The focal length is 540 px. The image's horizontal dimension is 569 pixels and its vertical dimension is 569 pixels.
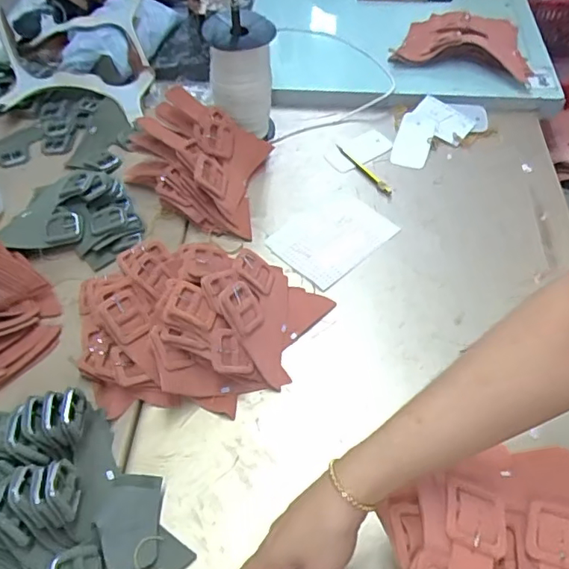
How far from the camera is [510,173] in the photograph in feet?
2.551

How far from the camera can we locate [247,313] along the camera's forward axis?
584 mm

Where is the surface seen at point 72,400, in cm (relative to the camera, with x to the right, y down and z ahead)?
(-19.8, 10.9, 50.7)

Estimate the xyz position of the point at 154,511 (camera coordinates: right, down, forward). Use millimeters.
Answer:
(-121, 211, 502)

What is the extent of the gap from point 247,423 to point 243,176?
0.356 metres

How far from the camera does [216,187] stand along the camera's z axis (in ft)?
2.320

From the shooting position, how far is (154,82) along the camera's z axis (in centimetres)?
89.2

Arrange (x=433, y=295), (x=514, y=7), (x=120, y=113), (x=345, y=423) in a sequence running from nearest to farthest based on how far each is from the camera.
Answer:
(x=345, y=423), (x=433, y=295), (x=120, y=113), (x=514, y=7)

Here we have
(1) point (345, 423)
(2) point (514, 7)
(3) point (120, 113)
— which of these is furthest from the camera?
(2) point (514, 7)

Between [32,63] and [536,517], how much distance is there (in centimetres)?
98.8

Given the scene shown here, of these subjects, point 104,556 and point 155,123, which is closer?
point 104,556

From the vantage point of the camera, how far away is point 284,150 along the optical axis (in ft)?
2.661

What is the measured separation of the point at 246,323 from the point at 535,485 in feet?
1.010

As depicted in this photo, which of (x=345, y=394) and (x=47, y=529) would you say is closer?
(x=47, y=529)

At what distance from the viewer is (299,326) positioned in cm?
63.6

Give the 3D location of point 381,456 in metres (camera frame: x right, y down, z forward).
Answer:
(0.068, 0.120, 0.378)

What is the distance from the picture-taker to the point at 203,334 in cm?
56.0

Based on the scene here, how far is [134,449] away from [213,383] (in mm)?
104

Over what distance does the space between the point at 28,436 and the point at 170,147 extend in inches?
15.74

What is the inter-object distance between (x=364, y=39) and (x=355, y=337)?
639 mm

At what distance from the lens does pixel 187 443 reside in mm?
558

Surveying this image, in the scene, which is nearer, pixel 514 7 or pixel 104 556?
pixel 104 556

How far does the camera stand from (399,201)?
0.757m
